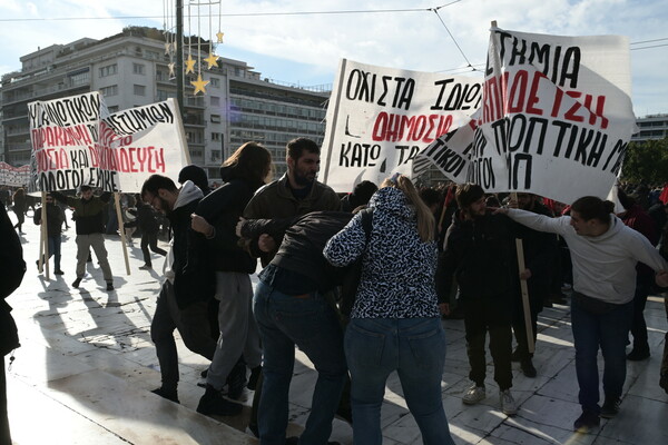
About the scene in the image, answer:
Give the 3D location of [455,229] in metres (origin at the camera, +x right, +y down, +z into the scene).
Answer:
(1.00, 0.06, 4.26)

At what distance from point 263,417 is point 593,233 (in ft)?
8.28

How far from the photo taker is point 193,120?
7425 centimetres

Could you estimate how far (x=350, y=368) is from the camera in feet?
8.57

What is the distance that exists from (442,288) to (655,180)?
69.5 meters

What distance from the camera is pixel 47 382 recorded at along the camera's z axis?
4316mm

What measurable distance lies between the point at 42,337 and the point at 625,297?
19.5 ft

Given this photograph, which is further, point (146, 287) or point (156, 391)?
point (146, 287)

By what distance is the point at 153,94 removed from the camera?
70312 millimetres

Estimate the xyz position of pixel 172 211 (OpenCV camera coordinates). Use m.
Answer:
(-1.28, -0.08, 4.14)

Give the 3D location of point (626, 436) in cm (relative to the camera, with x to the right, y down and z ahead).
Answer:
(203, 149, 363)

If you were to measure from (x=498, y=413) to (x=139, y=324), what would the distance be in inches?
186

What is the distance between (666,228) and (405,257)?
227 centimetres

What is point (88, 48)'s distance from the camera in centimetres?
7844

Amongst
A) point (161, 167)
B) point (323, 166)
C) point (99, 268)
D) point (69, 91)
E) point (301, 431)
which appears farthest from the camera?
point (69, 91)

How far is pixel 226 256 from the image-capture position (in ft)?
12.7

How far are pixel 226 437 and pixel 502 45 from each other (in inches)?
159

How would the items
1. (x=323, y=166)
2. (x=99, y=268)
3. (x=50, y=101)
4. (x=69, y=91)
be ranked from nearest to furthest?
(x=323, y=166)
(x=50, y=101)
(x=99, y=268)
(x=69, y=91)

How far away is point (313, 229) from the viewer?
274cm

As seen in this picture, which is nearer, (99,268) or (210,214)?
(210,214)

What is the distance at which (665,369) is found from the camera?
3.66m

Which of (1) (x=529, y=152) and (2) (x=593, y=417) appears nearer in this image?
(2) (x=593, y=417)

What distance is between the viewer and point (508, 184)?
4457 millimetres
